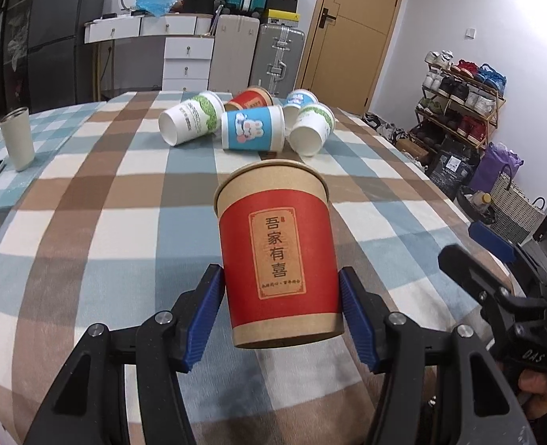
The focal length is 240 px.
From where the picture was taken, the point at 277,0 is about 1.278 m away.
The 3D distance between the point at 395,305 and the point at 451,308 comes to 0.078 m.
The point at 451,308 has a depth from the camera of 0.195 m.
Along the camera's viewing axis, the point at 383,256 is 0.240 m out.
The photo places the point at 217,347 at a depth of 0.149 m.
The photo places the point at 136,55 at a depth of 1.505 m.
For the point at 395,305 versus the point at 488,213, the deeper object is the point at 488,213.
